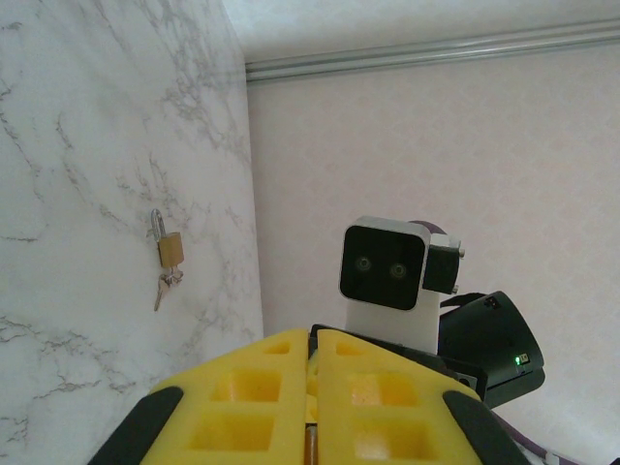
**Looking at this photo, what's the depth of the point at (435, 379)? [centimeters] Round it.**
~7 cm

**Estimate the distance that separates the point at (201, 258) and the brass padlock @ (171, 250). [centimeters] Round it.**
~9 cm

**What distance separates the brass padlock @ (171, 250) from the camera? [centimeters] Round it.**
~30 cm

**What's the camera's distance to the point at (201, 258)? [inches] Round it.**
~16 in

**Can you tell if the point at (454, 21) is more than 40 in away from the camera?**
no

